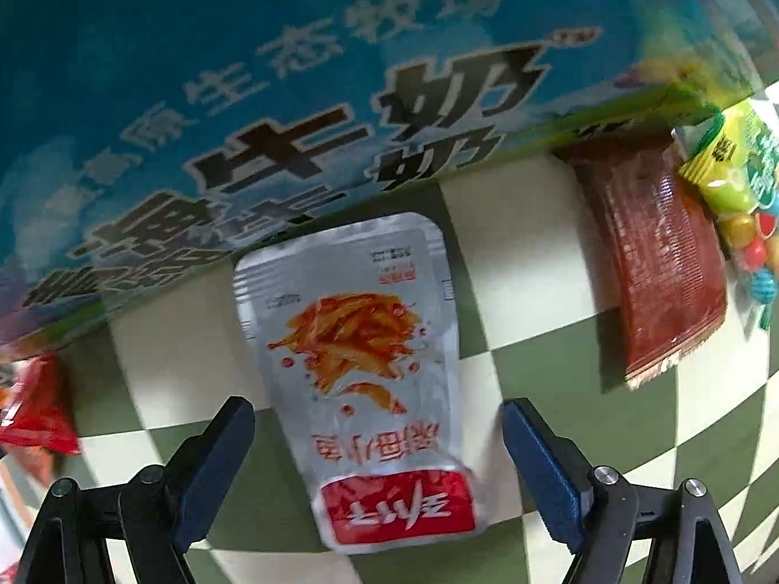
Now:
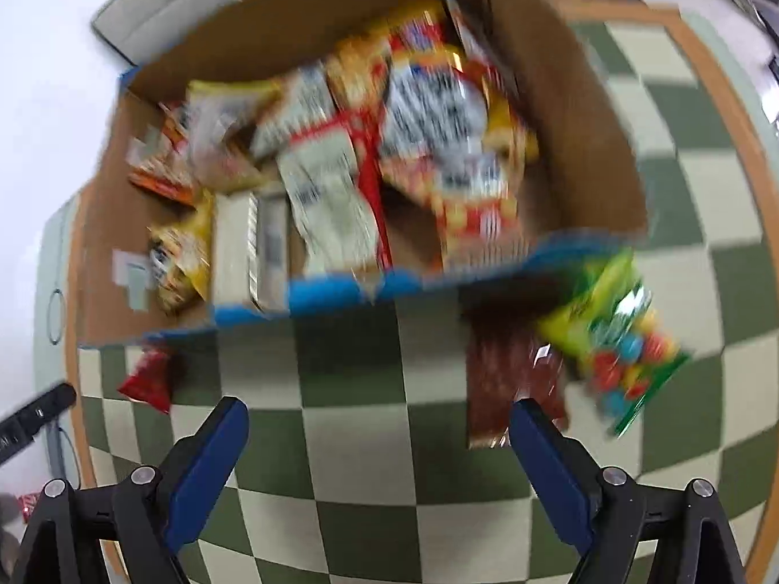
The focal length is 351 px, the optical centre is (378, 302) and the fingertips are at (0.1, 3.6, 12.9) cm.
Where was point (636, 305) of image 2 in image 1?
[771, 149]
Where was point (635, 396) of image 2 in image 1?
out of view
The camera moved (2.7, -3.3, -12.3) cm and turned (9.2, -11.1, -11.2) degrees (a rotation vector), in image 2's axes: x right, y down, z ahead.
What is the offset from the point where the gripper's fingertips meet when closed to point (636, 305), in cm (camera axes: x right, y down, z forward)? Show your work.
Match in image 1: (771, 149)
Lens distortion: too large to triangulate
Depth ~ 18.1 cm
Right of the camera ~ 16.6 cm
Down from the camera ~ 0.2 cm
From the fingertips = (right, down, depth) - fingertips = (16.6, 0.2, 18.1) - (0.1, 3.6, 12.9) = (16.5, -3.4, 5.2) cm
Between the fingers? no
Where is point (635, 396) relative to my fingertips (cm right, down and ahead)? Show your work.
Match in image 1: out of view, so can't triangulate
Depth ~ 17.8 cm
Right of the camera ~ 16.8 cm
Down from the camera ~ 6.2 cm
From the fingertips = (right, down, depth) - fingertips = (16.8, 6.2, 17.8) - (0.1, 3.6, 12.9) = (16.7, 2.6, 4.9) cm
Between the fingers? no
